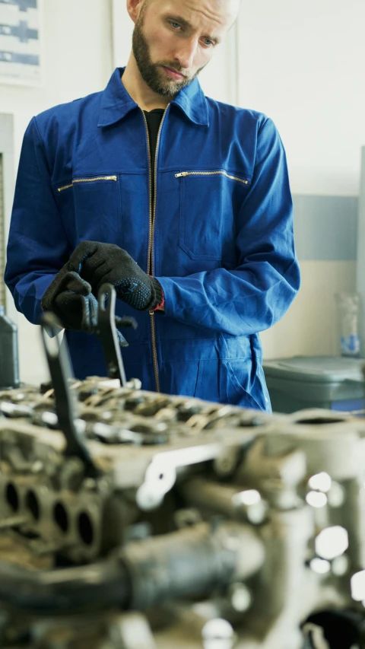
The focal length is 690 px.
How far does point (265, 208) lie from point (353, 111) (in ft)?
7.05

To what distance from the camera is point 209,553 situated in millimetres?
507

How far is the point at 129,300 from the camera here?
1.27 m

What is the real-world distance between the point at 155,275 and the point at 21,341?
1.23 m

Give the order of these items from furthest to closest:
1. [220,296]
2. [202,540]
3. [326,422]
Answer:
[220,296] → [326,422] → [202,540]

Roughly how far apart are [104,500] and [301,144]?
2.95 meters

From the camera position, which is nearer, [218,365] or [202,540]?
[202,540]

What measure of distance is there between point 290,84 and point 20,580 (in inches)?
122

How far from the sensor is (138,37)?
1.55 m

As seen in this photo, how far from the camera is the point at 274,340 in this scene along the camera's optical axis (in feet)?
10.7

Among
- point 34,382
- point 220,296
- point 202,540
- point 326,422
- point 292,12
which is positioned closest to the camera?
point 202,540

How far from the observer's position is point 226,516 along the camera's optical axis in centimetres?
58

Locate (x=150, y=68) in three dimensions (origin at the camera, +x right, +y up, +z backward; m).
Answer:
(-0.07, 0.57, -1.55)

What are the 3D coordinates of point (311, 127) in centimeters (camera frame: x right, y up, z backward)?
(61, 94, -330)

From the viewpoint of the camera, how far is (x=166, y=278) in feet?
4.50

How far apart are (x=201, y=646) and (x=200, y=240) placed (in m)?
1.11

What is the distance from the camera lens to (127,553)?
476 millimetres

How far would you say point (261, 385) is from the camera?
63.6 inches

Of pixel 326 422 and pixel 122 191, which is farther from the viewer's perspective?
pixel 122 191

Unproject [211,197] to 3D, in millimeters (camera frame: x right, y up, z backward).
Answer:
(63, 282, -1541)

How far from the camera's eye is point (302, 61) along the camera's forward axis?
10.7ft

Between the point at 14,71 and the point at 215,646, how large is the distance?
244 centimetres

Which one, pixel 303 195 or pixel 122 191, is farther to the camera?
pixel 303 195
